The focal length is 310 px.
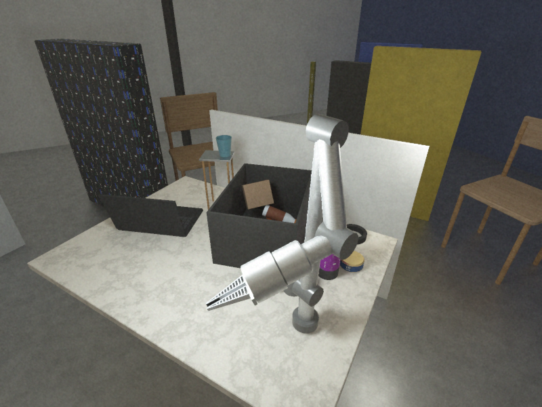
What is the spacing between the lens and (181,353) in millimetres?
837

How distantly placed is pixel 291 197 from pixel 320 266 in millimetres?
406

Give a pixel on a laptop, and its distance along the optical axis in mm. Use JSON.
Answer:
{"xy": [150, 215], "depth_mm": 1208}

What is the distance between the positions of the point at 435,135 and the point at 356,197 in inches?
38.75

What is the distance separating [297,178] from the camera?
1.320 metres

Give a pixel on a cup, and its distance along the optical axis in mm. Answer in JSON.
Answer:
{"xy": [224, 145], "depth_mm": 1290}

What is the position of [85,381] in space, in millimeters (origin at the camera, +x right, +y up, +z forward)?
(-814, -778, 1377)

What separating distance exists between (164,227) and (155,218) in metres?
0.053

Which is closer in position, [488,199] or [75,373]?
[75,373]

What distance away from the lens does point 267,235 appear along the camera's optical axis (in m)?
1.010

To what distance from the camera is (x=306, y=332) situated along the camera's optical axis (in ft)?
2.898

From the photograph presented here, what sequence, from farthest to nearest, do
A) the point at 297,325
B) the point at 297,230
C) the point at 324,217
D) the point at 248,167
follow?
the point at 248,167
the point at 297,230
the point at 297,325
the point at 324,217

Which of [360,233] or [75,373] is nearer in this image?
[360,233]

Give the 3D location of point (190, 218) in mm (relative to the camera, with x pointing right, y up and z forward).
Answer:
(-347, -66, 1360)

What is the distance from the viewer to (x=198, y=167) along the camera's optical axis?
2227 mm

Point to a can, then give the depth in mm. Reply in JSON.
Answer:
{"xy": [353, 262], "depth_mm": 1089}

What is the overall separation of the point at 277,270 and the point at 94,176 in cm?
236.7

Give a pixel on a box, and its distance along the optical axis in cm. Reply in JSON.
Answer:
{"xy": [257, 194], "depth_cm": 124.0}

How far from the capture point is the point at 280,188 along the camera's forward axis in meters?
1.366

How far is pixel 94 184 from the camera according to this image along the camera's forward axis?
8.254 ft

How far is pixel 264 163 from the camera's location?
176.7cm
